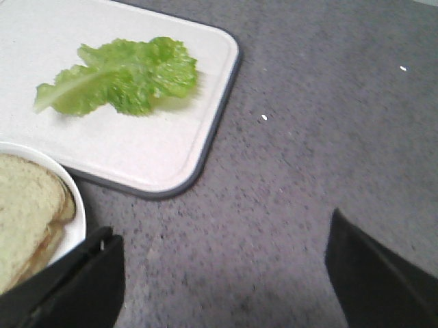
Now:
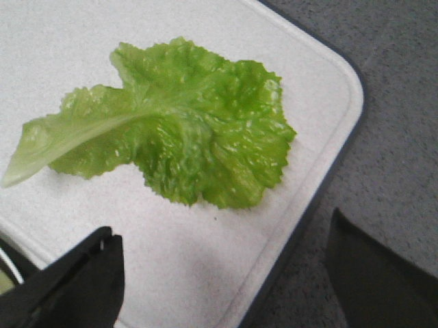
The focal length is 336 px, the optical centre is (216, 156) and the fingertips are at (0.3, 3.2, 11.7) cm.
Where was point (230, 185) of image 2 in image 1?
[167, 95]
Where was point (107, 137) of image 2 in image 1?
[87, 88]
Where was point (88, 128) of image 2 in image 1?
[75, 80]
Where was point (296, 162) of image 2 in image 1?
[207, 83]
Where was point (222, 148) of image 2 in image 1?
[157, 77]
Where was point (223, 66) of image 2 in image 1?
[147, 43]
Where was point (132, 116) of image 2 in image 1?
[99, 72]
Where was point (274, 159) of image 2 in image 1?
[188, 74]
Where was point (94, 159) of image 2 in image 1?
[82, 103]
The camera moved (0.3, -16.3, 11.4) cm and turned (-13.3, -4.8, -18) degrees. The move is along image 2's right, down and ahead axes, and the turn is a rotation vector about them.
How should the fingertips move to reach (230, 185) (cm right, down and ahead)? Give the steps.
Match in image 1: (167, 95)
Lens distortion: small
With the camera's turn undone = (167, 95) rotated by (13.3, 4.8, 18) degrees = (228, 2)
Parallax in y = 2 - 185 = -183 px
Pixels from centre = 2 - 156 = -154 px
Depth = (focal length * move down - pixels from centre * move ahead) / parallax = (336 * (-16.3) - (-154) * 11.4) / (-183) = (-5476.8 - (-1755.6)) / (-183) = -3721.2 / (-183) = 20.3 cm
Right of the camera = (x - centre x) * depth / focal length = (230 - 216) * 20.3 / 336 = 0.8 cm
Down from the camera = (y - centre y) * depth / focal length = (185 - 156) * 20.3 / 336 = 1.8 cm
Offset = (right, down, depth) - fingertips = (0.8, 1.8, 20.3) - (0.3, 3.2, 11.7) = (0.5, -1.4, 8.6) cm
Is that point where the fingertips would close? no
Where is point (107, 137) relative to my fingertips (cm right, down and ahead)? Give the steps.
Match in image 1: (87, 88)
Lens distortion: small
With the camera's turn undone = (87, 88) rotated by (13.3, 4.8, 18) degrees = (149, -31)
Parallax in y = -31 - 137 = -168 px
Pixels from centre = -31 - 156 = -187 px
Depth = (focal length * move down - pixels from centre * move ahead) / parallax = (336 * (-16.3) - (-187) * 11.4) / (-168) = (-5476.8 - (-2131.8)) / (-168) = -3345 / (-168) = 19.9 cm
Right of the camera = (x - centre x) * depth / focal length = (107 - 216) * 19.9 / 336 = -6.5 cm
Down from the camera = (y - centre y) * depth / focal length = (137 - 156) * 19.9 / 336 = -1.1 cm
Offset = (right, down, depth) - fingertips = (-6.5, -1.1, 19.9) - (0.3, 3.2, 11.7) = (-6.8, -4.3, 8.2) cm
Is that point where the fingertips would close? no
